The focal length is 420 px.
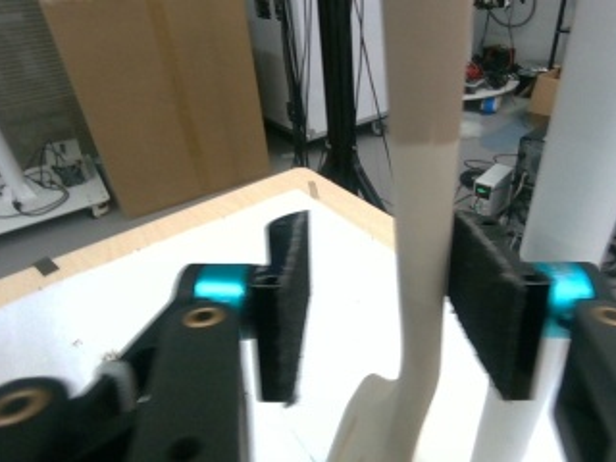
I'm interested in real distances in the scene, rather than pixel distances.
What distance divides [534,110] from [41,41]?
2628 millimetres

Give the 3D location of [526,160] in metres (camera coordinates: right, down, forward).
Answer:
(0.824, -0.265, 1.518)

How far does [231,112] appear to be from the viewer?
1909 millimetres

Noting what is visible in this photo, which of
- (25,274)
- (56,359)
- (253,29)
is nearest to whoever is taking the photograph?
(56,359)

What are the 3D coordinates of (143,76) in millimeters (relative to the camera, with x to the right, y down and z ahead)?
(-641, -608, 1680)

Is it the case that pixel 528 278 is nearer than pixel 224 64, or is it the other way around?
pixel 528 278

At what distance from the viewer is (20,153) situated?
2219mm

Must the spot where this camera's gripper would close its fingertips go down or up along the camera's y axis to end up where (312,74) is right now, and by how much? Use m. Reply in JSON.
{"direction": "up", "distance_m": 0.613}

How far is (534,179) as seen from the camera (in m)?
1.529

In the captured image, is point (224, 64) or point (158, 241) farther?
point (224, 64)

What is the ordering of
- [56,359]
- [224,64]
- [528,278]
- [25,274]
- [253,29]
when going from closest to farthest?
[528,278]
[56,359]
[25,274]
[224,64]
[253,29]

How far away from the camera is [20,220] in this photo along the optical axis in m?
1.821

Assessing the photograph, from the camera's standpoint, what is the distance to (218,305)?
0.073m

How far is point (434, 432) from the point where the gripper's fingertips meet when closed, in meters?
0.270

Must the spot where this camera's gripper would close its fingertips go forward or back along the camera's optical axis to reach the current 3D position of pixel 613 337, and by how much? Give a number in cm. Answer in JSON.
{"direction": "back", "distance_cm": 5.4}

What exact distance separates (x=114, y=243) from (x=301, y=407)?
16.48 inches

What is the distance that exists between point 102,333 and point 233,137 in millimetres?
1599

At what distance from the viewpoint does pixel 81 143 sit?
7.548 ft

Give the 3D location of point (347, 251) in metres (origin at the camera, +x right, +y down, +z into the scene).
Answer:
(0.052, 0.026, 0.544)

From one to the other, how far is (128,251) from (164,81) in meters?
1.315

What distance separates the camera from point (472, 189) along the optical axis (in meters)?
1.899

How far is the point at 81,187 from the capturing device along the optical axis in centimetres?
199.9

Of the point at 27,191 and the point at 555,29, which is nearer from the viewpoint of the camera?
the point at 27,191

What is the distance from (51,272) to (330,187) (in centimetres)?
43.0

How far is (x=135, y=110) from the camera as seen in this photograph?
5.665ft

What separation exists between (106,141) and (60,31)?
40.7 cm

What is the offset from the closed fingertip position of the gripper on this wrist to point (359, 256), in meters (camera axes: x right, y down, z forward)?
(0.049, 0.027, 0.420)
